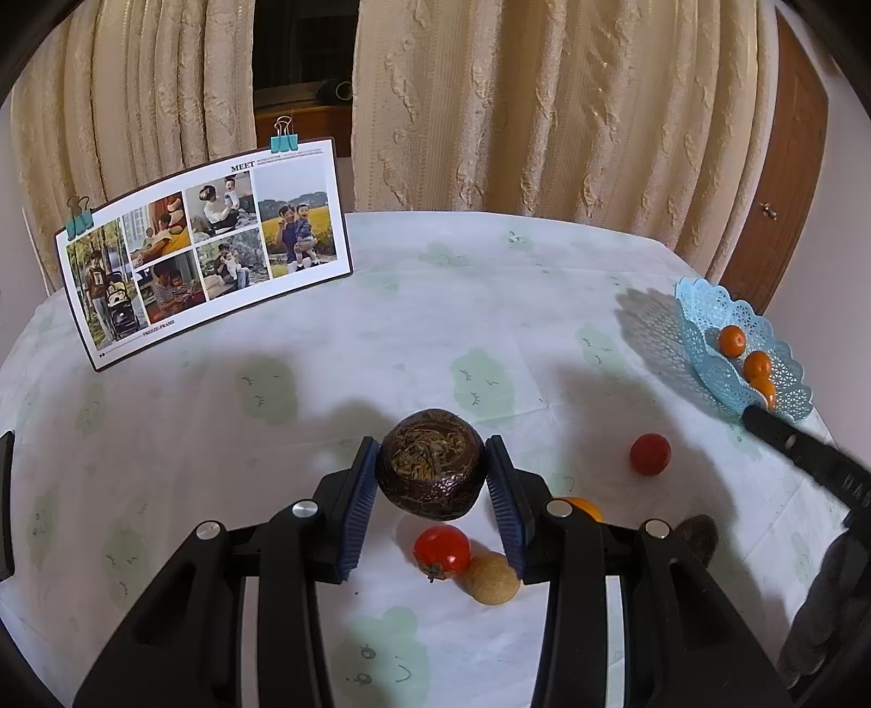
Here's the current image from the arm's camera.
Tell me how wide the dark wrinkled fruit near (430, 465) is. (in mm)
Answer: 37
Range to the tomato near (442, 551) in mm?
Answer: 132
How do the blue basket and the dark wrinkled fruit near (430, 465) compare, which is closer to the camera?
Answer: dark wrinkled fruit
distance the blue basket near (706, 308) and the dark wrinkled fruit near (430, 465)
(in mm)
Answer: 404
